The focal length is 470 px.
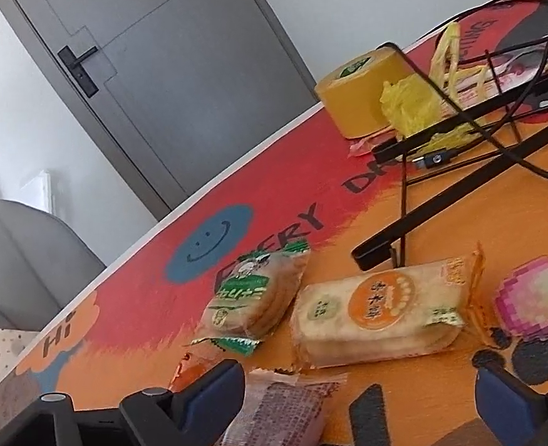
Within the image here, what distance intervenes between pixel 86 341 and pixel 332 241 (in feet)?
0.860

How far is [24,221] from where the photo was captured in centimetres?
89.5

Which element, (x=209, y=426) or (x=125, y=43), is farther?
(x=125, y=43)

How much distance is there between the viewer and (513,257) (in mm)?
195

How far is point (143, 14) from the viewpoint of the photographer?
5.475ft

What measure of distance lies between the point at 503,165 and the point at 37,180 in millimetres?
1816

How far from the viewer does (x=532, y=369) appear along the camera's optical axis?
0.492 feet

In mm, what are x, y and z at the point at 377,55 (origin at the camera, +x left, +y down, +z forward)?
(-85, -145, 379)

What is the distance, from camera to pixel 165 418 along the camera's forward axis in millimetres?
83

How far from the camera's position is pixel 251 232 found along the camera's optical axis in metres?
0.371

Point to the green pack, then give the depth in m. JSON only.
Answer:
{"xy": [253, 295], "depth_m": 0.253}

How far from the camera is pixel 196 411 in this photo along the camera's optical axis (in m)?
0.108

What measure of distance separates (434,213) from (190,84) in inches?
68.03

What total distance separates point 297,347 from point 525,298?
10.5 cm

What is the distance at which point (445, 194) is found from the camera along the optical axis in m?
0.237

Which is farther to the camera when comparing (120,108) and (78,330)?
(120,108)

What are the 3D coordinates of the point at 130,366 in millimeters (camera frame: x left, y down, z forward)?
(109, 103, 326)

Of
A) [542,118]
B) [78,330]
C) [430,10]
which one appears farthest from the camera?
[430,10]

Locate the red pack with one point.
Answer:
[187, 375]
